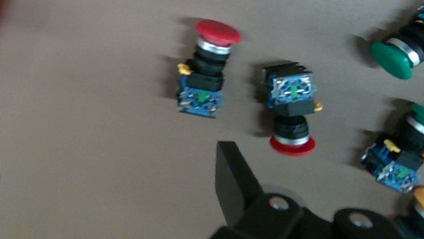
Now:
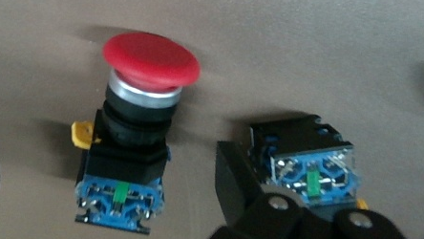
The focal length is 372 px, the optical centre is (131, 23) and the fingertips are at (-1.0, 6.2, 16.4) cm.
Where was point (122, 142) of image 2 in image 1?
[204, 71]
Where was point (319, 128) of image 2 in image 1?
[298, 67]
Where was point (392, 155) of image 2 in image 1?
[335, 81]
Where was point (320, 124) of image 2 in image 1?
[298, 66]
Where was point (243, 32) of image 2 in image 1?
[260, 19]
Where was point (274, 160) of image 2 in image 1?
[275, 80]
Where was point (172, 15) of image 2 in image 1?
[225, 12]
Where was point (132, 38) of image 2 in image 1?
[207, 23]
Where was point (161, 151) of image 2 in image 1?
[221, 77]
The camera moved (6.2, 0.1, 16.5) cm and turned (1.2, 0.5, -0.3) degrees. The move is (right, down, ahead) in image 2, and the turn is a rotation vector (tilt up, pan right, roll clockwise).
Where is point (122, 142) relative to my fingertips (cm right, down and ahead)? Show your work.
Match in image 1: (204, 71)
Lens distortion: small
Corrected for the turn = (204, 71) rotated by (-1.2, -0.5, 0.3) degrees = (201, 79)
Parallax in x = 201 - 122 = 79 px
Pixels from centre = 201 - 131 = 70 px
Depth = (focal length * move right - pixels from centre * move ahead) / parallax = (372 * 6.2 - 70 * 16.5) / 79 = (2306.4 - 1155) / 79 = 1151.4 / 79 = 14.6 cm
Right of the camera = (x - centre x) * depth / focal length = (122 - 131) * 14.6 / 372 = -0.4 cm
Down from the camera = (y - centre y) * depth / focal length = (142 - 23) * 14.6 / 372 = 4.7 cm
From the fingertips = (right, down, depth) - fingertips = (-0.4, 4.7, 14.6) - (-1.0, 6.2, 16.4) = (0.6, -1.5, -1.8) cm
Is that point where the fingertips would close? maybe
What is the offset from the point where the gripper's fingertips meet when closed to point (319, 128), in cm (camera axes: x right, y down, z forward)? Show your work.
Match in image 1: (298, 67)
Lens distortion: small
Corrected for the turn = (298, 67) rotated by (-1.2, -0.5, 0.3) degrees = (294, 76)
Parallax in y = 76 - 128 = -52 px
Pixels from centre = 76 - 23 = 53 px
Depth = (focal length * move down - pixels from centre * move ahead) / parallax = (372 * 0.1 - 53 * 16.5) / (-52) = (37.2 - 874.5) / (-52) = -837.3 / (-52) = 16.1 cm
Right of the camera: about 8.3 cm
Down from the camera: about 4.6 cm
From the fingertips = (right, down, depth) - fingertips = (8.3, 4.6, 16.1) - (-1.0, 6.2, 16.4) = (9.3, -1.6, -0.3) cm
Is that point where the fingertips would close? no
